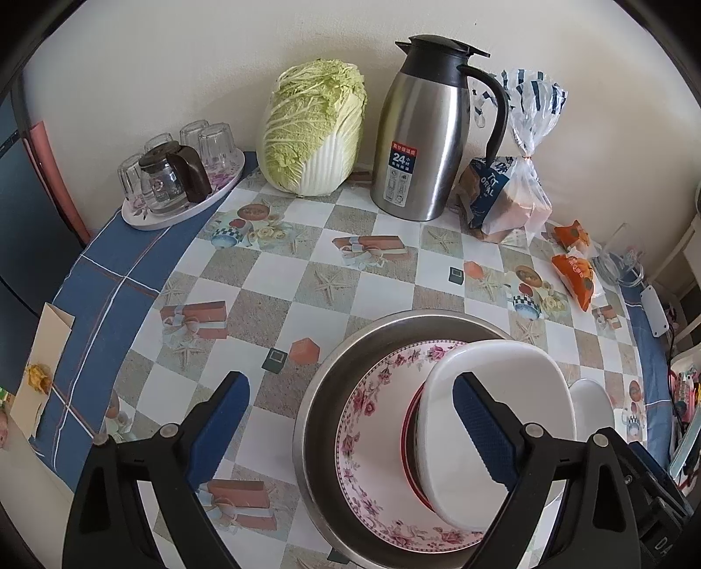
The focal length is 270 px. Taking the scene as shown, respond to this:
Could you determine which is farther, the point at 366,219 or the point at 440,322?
the point at 366,219

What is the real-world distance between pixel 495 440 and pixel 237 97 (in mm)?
600

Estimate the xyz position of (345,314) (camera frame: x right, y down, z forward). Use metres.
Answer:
(-0.005, 0.015, 0.286)

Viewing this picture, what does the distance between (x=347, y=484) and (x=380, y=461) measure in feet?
0.130

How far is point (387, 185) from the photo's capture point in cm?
35.3

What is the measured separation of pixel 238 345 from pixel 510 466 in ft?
0.848

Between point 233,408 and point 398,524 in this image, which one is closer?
point 233,408

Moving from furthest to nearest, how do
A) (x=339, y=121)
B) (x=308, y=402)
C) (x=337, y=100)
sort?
(x=339, y=121), (x=337, y=100), (x=308, y=402)

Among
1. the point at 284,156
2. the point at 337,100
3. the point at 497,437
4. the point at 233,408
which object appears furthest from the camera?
the point at 284,156

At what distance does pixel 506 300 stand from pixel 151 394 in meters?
0.440

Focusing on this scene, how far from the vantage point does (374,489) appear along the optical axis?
16.3 cm

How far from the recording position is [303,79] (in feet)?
0.775

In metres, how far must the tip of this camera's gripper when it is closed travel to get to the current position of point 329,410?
0.069

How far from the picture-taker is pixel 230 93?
36.9 cm

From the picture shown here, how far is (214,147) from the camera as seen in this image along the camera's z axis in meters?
0.383

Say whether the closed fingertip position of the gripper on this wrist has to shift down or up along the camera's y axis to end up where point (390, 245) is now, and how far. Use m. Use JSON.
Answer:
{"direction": "up", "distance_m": 0.108}

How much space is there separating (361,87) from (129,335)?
1.381 feet

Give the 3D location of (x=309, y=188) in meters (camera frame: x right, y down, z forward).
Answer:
(-0.057, -0.159, 0.357)

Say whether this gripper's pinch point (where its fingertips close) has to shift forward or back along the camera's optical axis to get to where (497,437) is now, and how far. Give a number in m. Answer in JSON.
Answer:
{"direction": "back", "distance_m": 0.058}

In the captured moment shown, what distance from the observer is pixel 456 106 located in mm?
245

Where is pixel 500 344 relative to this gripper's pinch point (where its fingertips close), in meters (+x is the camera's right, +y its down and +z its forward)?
(0.088, -0.010, 0.006)

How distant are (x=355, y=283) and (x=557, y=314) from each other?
29.7cm

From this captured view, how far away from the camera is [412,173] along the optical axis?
12.51 inches

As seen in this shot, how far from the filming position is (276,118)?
0.270 m

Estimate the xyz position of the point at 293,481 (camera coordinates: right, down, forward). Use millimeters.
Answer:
(-49, 158, 193)

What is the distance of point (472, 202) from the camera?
0.352m

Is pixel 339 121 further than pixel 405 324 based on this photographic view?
Yes
